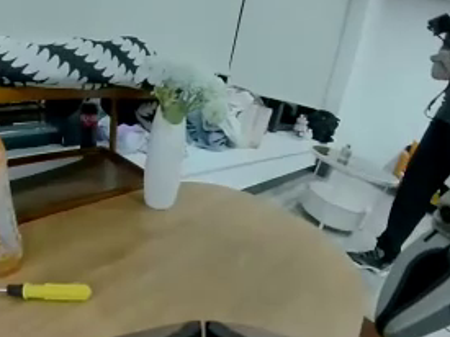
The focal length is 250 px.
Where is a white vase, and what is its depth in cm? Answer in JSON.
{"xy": [166, 148], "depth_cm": 44.5}
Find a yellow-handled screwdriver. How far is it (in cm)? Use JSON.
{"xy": [20, 290], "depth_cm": 25.1}
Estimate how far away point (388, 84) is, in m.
2.739
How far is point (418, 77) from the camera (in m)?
2.508
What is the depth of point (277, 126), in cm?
209.9
